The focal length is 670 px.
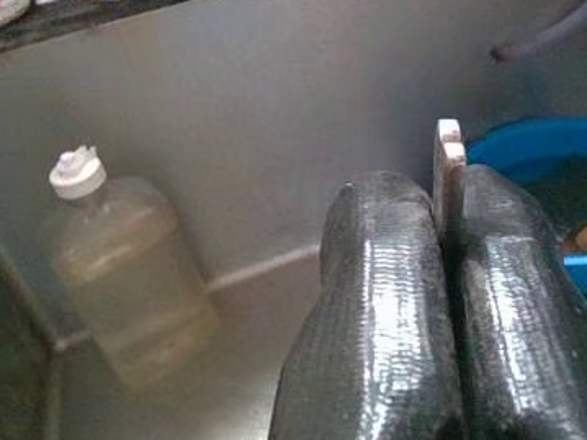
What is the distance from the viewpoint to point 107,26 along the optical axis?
39.3cm

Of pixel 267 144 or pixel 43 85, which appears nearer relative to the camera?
pixel 43 85

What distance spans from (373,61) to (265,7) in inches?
3.32

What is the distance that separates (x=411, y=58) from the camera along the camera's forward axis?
448mm

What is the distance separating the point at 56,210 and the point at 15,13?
119 mm

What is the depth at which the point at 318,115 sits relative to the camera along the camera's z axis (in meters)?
0.453

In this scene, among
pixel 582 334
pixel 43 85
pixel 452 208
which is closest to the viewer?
pixel 582 334

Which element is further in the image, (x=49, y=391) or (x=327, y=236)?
(x=49, y=391)

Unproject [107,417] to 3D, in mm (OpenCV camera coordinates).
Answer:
(-115, 123, 439)

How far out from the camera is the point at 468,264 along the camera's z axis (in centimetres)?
7.3

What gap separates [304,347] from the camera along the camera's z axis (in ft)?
0.215

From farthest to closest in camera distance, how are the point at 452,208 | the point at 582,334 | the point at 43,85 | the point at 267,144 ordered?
the point at 267,144, the point at 43,85, the point at 452,208, the point at 582,334

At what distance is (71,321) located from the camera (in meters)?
0.481

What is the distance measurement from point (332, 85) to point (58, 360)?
26.6 centimetres

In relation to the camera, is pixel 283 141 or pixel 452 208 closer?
pixel 452 208

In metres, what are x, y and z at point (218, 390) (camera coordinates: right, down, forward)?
(-0.046, 0.107, 0.435)

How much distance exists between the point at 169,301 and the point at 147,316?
0.015 metres

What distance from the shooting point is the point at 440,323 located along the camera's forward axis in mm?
64

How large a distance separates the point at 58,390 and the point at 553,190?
0.371 m

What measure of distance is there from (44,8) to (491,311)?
40.5 cm

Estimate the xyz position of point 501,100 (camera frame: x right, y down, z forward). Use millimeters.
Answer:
(160, -92, 484)

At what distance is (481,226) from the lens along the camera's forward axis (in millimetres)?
76

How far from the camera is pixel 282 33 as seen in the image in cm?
41.6
